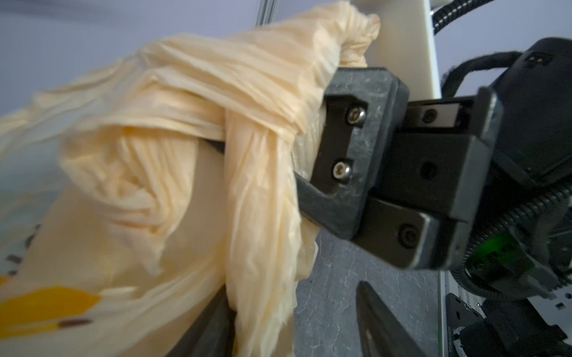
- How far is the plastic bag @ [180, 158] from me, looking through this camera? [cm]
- 7.0 cm
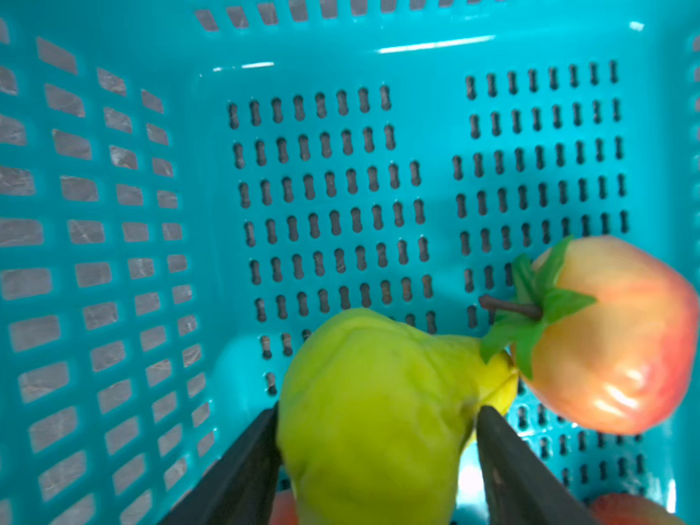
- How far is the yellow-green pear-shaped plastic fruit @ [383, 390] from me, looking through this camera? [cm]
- 7.4 cm
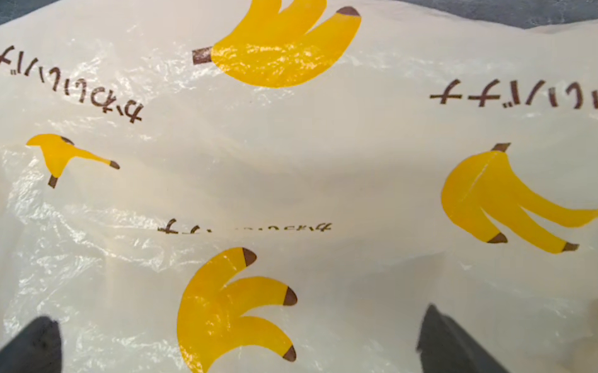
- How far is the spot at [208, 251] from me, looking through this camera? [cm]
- 22.5 cm
